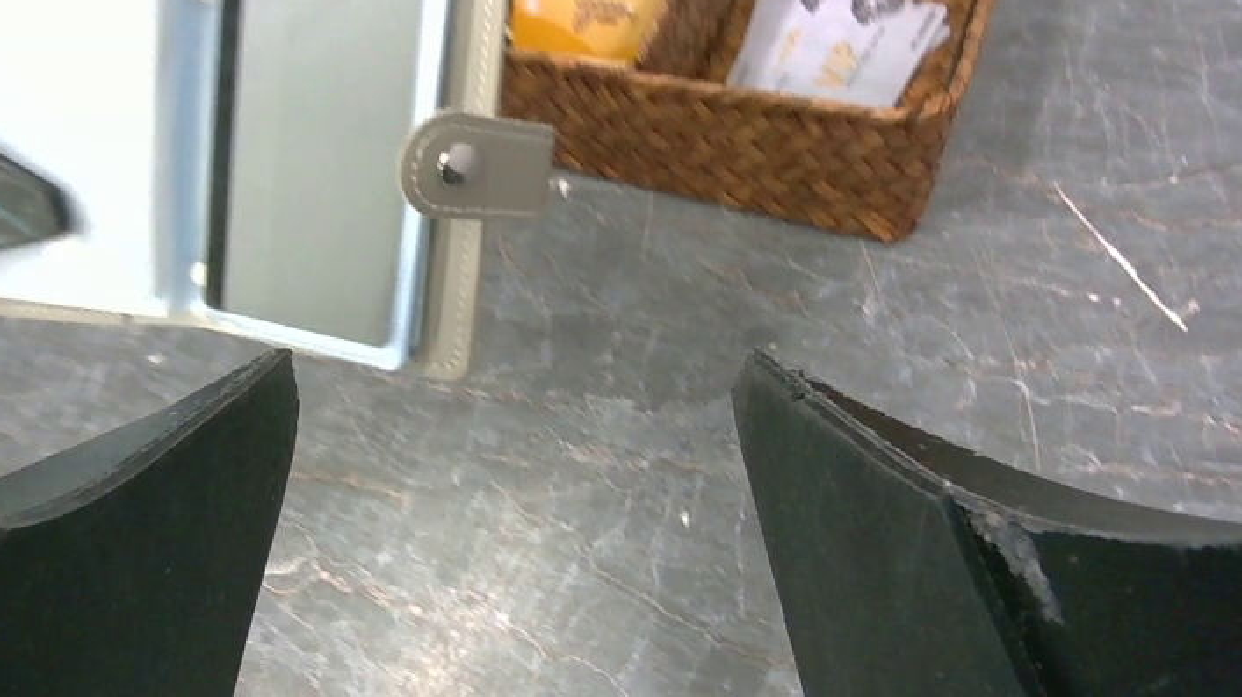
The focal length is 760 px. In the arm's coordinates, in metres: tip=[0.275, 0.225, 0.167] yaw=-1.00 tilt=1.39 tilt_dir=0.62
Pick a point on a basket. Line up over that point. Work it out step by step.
Basket: at (819, 162)
Spot straight below the gripper: (627, 517)
Gap right in the picture: about 0.084 m
Gap up in the picture: about 0.112 m
Picture right, in the arm's axes = (cos(yaw), sin(yaw)) = (cos(-1.00), sin(-1.00)) = (0.540, -0.841)
Picture up, in the arm's axes = (-sin(yaw), cos(yaw)) = (0.841, 0.540)
Move = gap right * picture right + gap up * picture up = 0.084 * (0.540, -0.841) + 0.112 * (0.841, 0.540) = (0.140, -0.010) m
Goal = tip + move = (0.275, 0.225) + (0.140, -0.010) = (0.415, 0.215) m
Length of the move = sqrt(0.140^2 + (-0.010)^2) = 0.140 m
Already lined up (within 0.02 m)? 0.140 >= 0.02, so no
